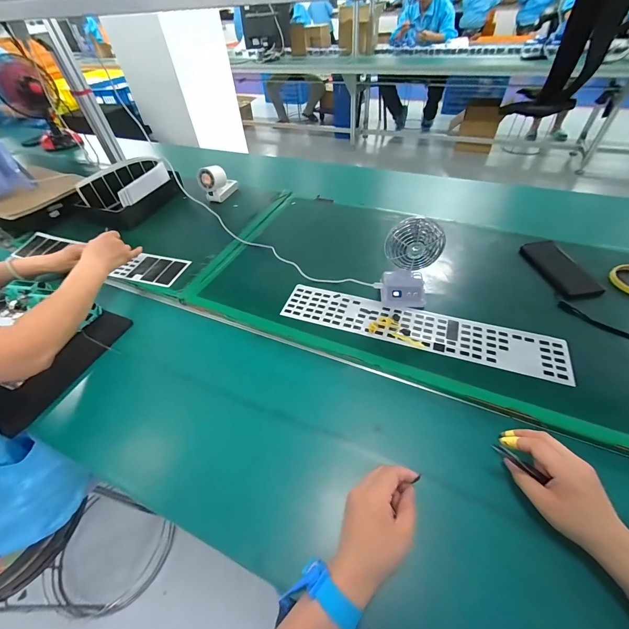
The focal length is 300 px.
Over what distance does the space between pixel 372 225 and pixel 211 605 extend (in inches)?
47.72

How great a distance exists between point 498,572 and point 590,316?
1.359 feet

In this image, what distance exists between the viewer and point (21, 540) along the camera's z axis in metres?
0.515

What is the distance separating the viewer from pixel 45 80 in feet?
4.043

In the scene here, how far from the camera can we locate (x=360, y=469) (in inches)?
16.54

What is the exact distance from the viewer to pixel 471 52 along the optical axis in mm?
2095

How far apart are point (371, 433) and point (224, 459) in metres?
0.214

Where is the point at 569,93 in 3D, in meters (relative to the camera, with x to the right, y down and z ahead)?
(0.170, -0.147, 0.199)

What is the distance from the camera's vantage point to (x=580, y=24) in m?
0.176

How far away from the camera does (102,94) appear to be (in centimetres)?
182.7

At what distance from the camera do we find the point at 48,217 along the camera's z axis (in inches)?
32.51

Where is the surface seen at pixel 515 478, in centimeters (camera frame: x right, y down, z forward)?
(24.2, 19.8, 36.0)

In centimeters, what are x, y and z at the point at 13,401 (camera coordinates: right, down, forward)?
(-49.3, 14.3, 49.0)

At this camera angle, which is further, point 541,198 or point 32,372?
point 541,198

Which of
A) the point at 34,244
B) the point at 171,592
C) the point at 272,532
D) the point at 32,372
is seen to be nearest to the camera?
the point at 272,532

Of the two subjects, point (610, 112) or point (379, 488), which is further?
point (610, 112)

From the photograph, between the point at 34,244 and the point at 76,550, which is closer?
the point at 34,244

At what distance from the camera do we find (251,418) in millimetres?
456

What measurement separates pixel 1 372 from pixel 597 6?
2.270ft

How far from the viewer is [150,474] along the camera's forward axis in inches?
15.74

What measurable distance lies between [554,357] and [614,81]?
90.06 inches

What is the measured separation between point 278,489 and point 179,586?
854 mm

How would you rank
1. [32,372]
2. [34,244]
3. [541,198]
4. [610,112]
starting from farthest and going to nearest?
[610,112] → [541,198] → [34,244] → [32,372]
